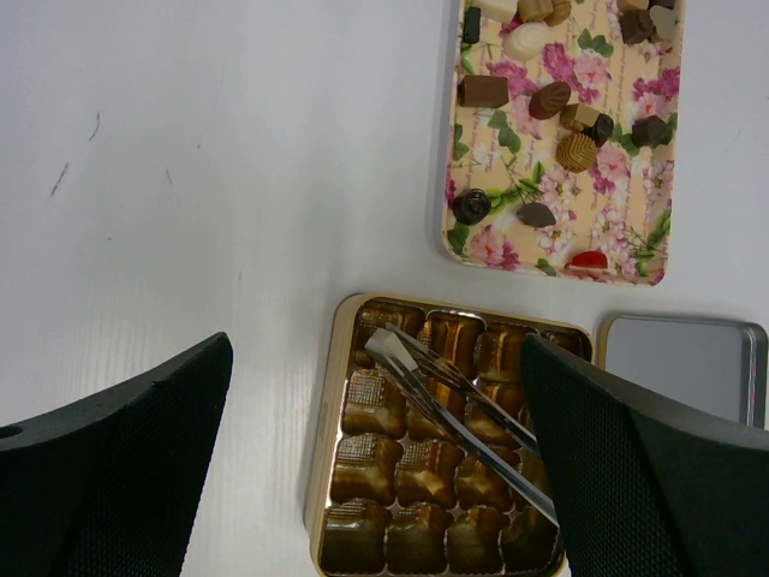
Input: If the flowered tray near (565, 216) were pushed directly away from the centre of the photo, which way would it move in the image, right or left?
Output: Right
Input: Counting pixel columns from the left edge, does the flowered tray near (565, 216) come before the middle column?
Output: No
